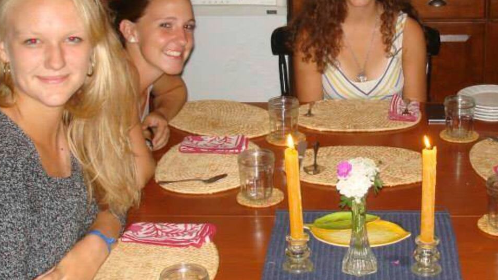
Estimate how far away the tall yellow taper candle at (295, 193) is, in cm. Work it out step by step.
Edge pixels: (290, 134), (296, 240)
True size ~ 18.6 cm
Size in the image = sqrt((296 - 290)**2 + (240 - 134)**2) = 106 px
Focal length ~ 820 px
Distance from the camera = focal length * true size / size in the image = 820 * 18.6 / 106 = 143.9 cm
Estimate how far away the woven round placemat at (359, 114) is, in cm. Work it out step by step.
Edge pixels: (298, 115), (420, 115)
True size ~ 34.7 cm
Size in the image = 420 - 298 = 122 px
Distance from the camera = focal length * true size / size in the image = 820 * 34.7 / 122 = 233.2 cm
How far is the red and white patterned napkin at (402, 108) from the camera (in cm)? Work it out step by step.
Edge pixels: (388, 110), (421, 110)
True size ~ 9.2 cm
Size in the image = 421 - 388 = 33 px
Distance from the camera = focal length * true size / size in the image = 820 * 9.2 / 33 = 228.6 cm
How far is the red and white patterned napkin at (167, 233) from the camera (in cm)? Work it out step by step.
Edge pixels: (122, 234), (213, 236)
True size ~ 18.1 cm
Size in the image = sqrt((213 - 122)**2 + (236 - 234)**2) = 91 px
Distance from the camera = focal length * true size / size in the image = 820 * 18.1 / 91 = 163.1 cm
